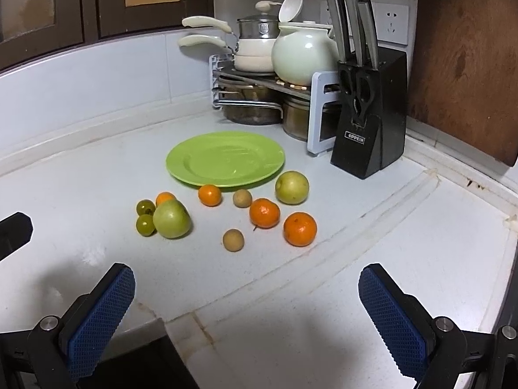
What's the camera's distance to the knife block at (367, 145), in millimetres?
439 mm
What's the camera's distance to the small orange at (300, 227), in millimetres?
320 mm
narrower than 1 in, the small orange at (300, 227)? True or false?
False
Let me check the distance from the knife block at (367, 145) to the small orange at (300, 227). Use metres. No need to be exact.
0.22 m
